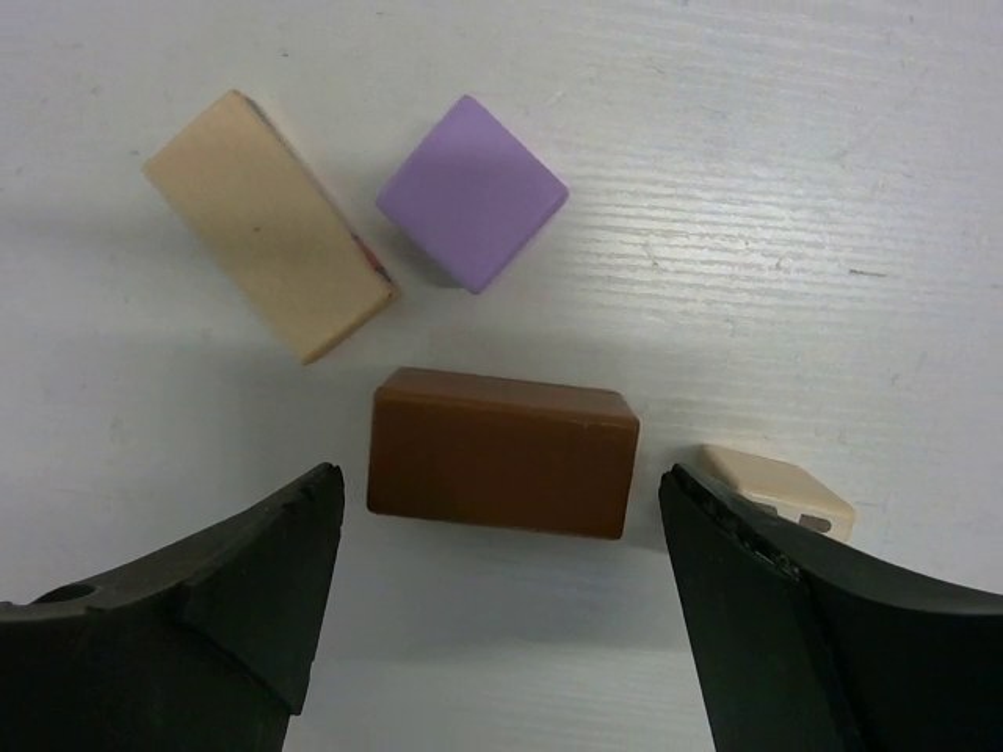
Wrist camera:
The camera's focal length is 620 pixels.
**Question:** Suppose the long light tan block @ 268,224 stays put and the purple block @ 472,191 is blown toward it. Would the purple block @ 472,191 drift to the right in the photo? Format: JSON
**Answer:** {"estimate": "no"}

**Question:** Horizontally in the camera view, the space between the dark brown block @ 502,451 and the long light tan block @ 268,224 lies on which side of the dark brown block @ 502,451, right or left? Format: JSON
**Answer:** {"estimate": "left"}

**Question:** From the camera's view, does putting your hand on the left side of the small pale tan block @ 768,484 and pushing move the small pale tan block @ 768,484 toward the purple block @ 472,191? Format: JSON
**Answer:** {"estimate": "no"}

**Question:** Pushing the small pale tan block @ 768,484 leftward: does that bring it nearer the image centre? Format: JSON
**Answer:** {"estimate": "yes"}

